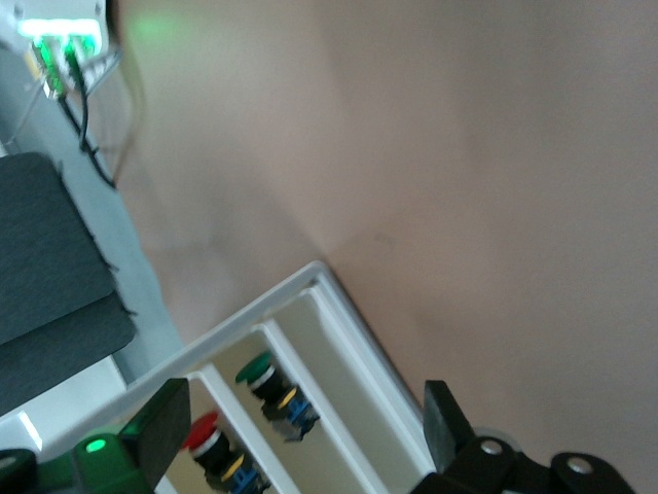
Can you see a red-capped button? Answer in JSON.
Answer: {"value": true}
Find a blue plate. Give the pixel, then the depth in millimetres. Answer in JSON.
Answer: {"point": null, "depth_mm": null}
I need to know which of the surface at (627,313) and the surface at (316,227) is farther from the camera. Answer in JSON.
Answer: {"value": "surface at (316,227)"}
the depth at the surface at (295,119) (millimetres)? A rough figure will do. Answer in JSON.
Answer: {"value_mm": 356}
